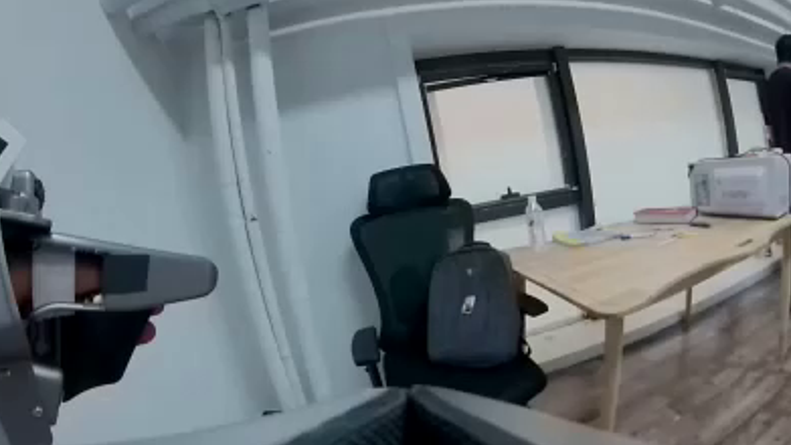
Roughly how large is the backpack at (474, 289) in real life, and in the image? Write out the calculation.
True size ≈ 45.0 cm
Opposite edges: (474, 243), (474, 367)
Apparent size = 367 - 243 = 124 px
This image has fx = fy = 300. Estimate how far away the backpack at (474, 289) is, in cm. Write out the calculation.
Distance from the camera = focal length × true size / apparent size = 300 × 45.0 / 124 = 108.9 cm
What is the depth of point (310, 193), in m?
1.33
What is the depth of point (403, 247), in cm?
126.7
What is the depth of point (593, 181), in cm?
175.9
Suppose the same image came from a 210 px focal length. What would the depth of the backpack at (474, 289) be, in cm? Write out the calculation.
Distance from the camera = focal length × true size / apparent size = 210 × 45.0 / 124 = 76.2 cm
